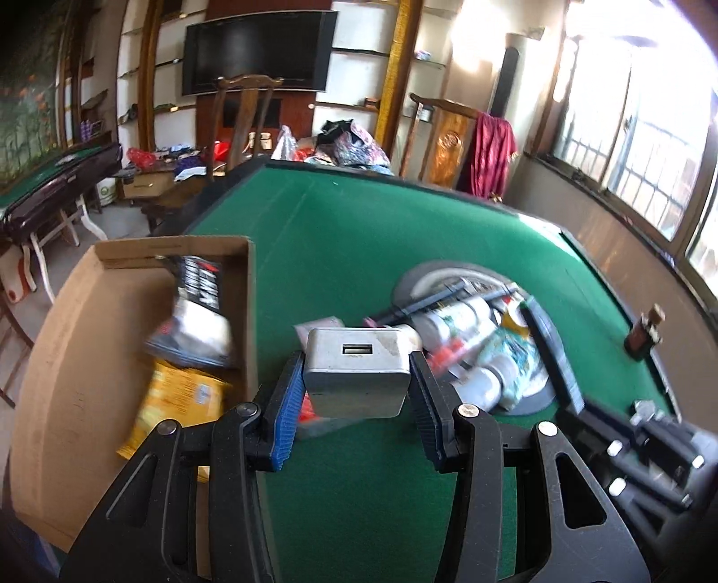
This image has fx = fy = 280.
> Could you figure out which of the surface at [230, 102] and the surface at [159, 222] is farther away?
The surface at [230, 102], it's more distant.
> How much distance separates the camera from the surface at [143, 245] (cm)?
Somewhere near 24 cm.
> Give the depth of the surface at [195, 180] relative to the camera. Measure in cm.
It's roughly 113 cm from the lens.
